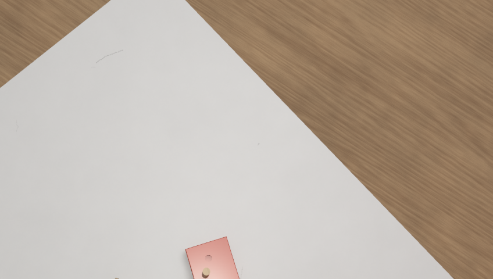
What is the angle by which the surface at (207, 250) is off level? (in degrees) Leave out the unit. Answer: 0
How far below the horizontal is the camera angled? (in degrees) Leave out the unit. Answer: 76
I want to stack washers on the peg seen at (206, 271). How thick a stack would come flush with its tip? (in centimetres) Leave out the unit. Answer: 6
